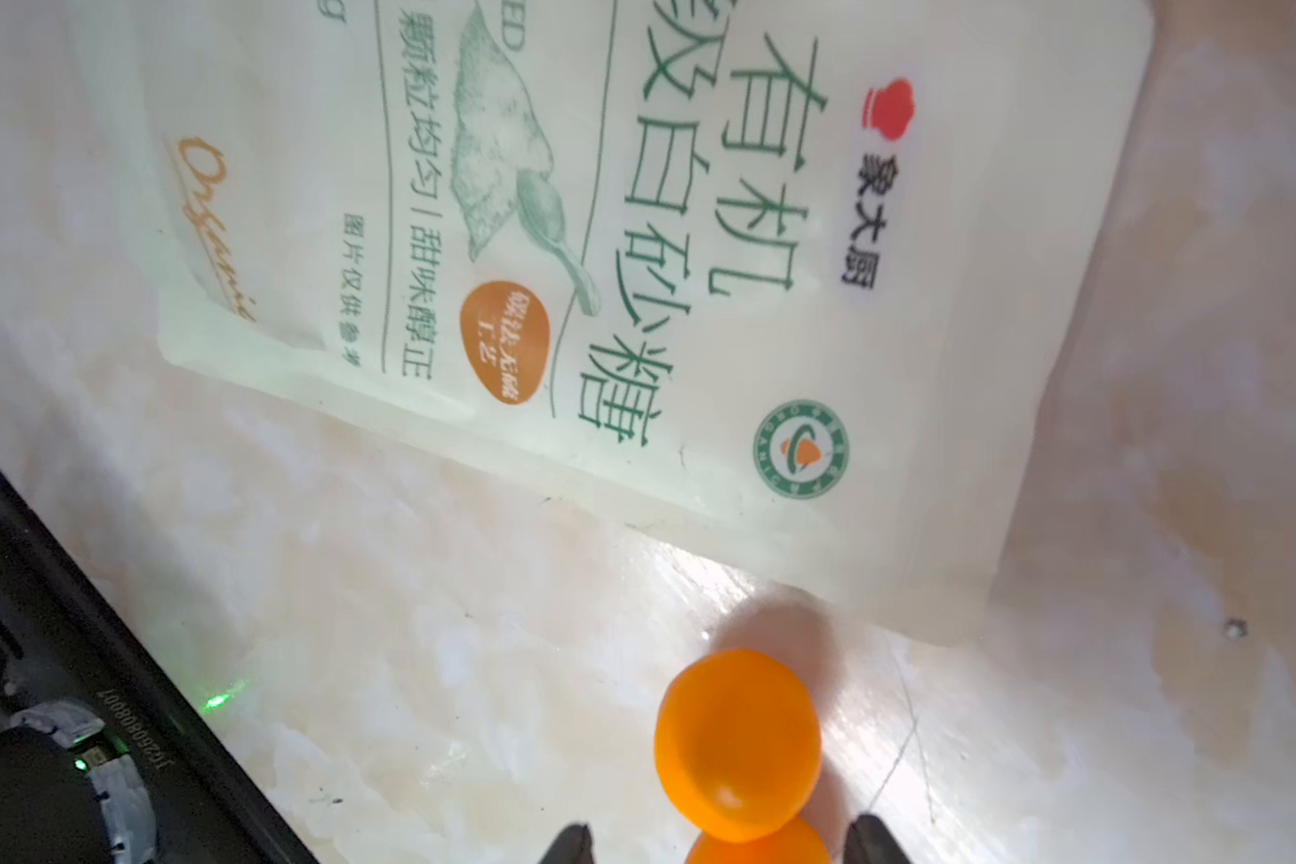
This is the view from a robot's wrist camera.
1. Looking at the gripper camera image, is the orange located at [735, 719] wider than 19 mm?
Yes
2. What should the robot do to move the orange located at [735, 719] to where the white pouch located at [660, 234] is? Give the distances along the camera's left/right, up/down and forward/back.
15 mm left, 87 mm up, 10 mm forward
